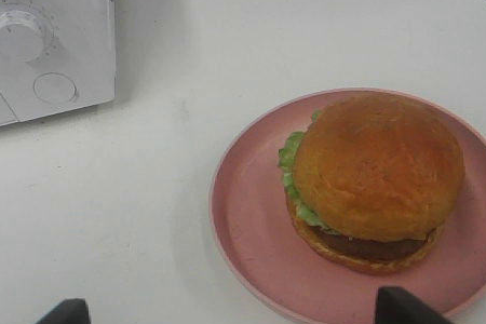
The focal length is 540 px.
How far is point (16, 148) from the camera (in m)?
0.503
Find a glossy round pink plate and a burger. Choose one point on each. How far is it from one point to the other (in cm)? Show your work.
Glossy round pink plate: at (315, 291), depth ≈ 37.8 cm
Burger: at (373, 172), depth ≈ 31.1 cm
Difference in the image plane ≈ 8.4 cm
Depth difference = 37.8 - 31.1 = 6.7 cm
Distance = √(difference in the image plane² + depth difference²) = √(8.4² + 6.7²) = 10.7 cm
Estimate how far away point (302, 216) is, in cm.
34.5
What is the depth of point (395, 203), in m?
0.310
